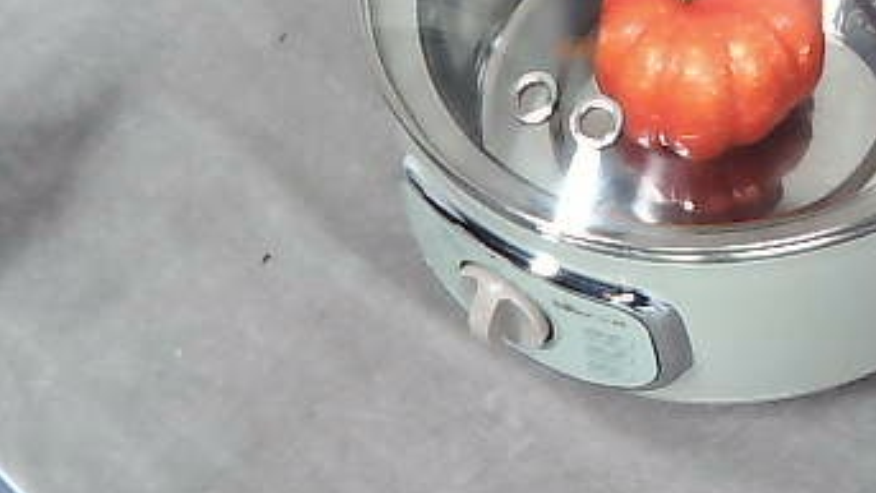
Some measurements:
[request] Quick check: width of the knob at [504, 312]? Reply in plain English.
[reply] I'd put it at 3.8 centimetres.
